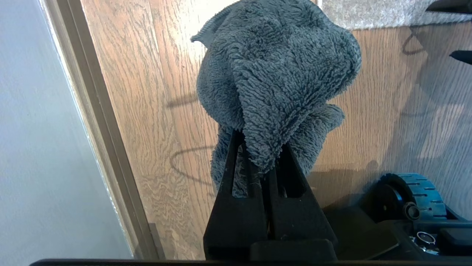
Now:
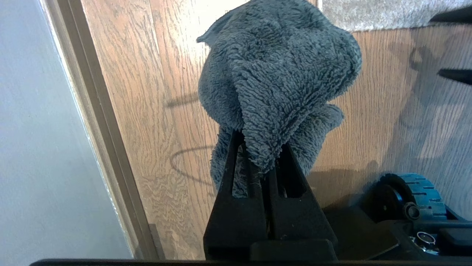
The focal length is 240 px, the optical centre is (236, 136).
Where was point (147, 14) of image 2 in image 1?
[146, 13]
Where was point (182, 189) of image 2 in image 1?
[182, 188]
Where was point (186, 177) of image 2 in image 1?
[186, 176]
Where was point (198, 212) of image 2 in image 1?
[198, 211]
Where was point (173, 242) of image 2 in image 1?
[173, 242]
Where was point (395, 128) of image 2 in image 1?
[395, 126]
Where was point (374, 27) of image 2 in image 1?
[374, 25]
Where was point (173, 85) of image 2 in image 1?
[173, 84]
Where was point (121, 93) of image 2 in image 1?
[121, 92]
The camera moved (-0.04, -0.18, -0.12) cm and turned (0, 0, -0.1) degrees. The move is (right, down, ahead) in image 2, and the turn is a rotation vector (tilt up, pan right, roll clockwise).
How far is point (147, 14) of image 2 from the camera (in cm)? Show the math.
Same point in image 1: (146, 13)
Lens distortion: small
Corrected for the turn = (146, 13) rotated by (0, 0, 0.1) degrees = (146, 13)
Disparity in x = 146 - 147 = -1 px, too small to triangulate
Estimated depth ~ 41.5 cm
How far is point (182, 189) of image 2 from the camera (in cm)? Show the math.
Same point in image 1: (182, 188)
Lens distortion: small
Corrected for the turn = (182, 188) rotated by (0, 0, 0.1) degrees = (182, 188)
Disparity in y = 188 - 189 = -1 px, too small to triangulate
Estimated depth ~ 56.5 cm
